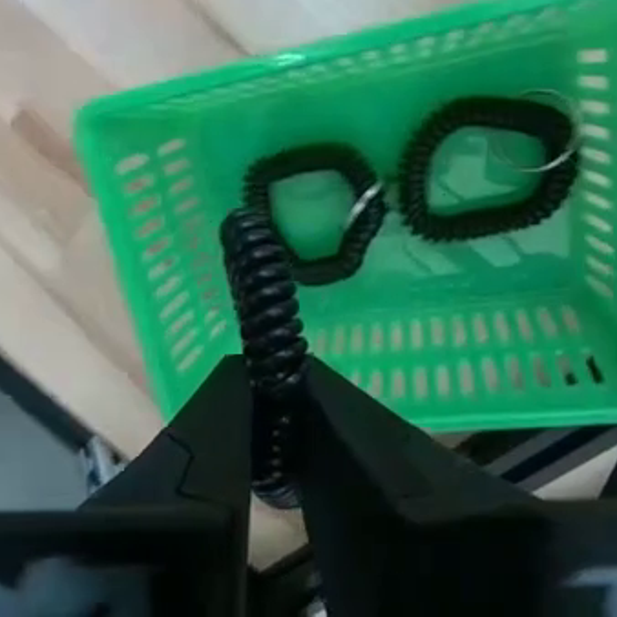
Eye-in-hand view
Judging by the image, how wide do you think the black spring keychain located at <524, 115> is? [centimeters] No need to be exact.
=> 5 centimeters
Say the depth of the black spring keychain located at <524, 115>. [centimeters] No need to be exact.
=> 18 centimeters
